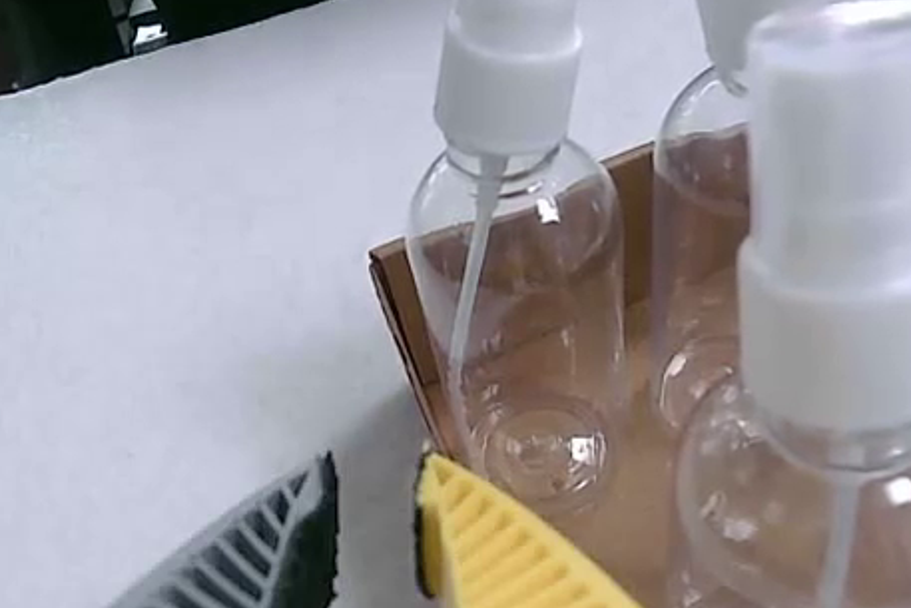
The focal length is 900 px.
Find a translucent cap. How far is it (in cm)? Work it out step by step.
Location: (852, 268)
Endpoints: (852, 2), (852, 429)
Size in the image = 429 - 2 = 427 px
Actual size ≈ 4.4 cm
Depth = focal length · actual size / size in the image = 900 · 4.4 / 427 = 9.3 cm
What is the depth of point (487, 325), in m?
0.175
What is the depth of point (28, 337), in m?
0.301
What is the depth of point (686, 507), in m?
0.127
